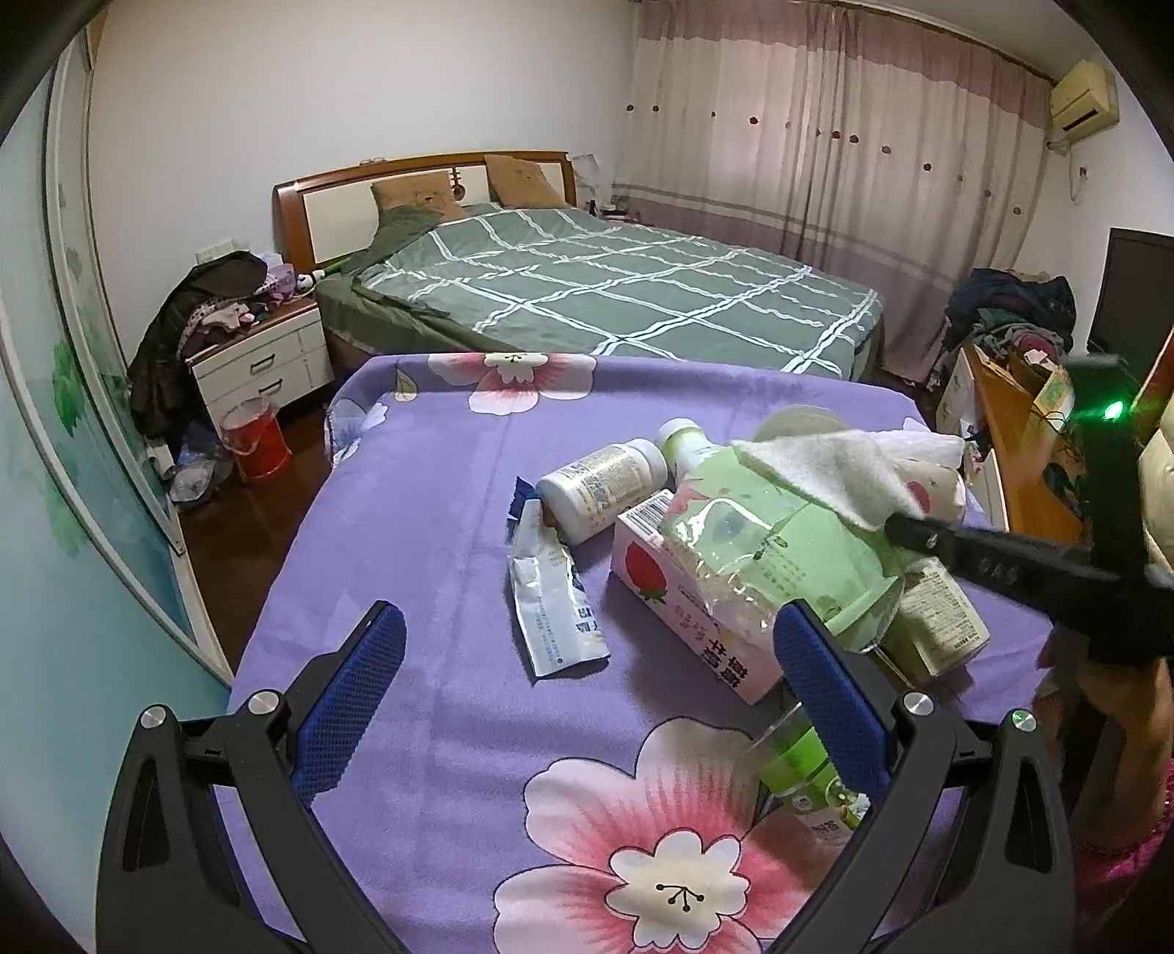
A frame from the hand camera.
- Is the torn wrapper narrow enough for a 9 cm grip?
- yes
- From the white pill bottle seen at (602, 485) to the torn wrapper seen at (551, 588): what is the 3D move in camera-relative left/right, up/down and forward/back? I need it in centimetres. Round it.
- 3 cm to the left, 6 cm down, 3 cm back
